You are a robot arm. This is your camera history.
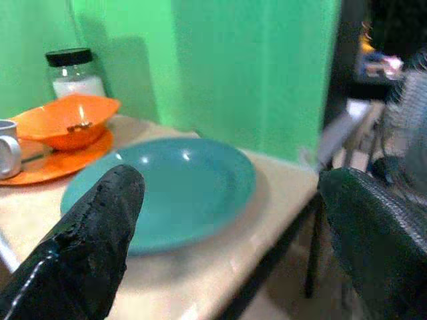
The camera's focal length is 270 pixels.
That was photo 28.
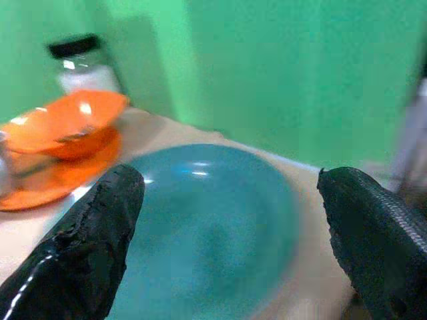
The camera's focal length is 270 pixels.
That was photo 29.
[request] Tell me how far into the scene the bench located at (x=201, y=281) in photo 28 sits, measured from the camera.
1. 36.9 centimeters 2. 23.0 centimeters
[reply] 2
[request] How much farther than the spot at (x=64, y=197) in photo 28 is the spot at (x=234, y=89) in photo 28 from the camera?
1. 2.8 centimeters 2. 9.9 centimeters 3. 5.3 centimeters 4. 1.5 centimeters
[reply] 2
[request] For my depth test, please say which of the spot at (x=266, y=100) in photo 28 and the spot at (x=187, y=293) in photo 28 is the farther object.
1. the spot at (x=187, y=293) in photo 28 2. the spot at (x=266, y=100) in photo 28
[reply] 2
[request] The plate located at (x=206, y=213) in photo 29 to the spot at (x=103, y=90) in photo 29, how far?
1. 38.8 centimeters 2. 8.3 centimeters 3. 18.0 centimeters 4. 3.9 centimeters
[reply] 1
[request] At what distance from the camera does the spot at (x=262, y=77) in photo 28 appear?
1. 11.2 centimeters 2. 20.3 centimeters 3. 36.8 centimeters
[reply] 3
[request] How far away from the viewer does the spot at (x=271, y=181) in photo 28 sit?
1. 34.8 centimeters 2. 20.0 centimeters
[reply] 1
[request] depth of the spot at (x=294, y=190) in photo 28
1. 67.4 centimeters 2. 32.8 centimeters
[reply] 2
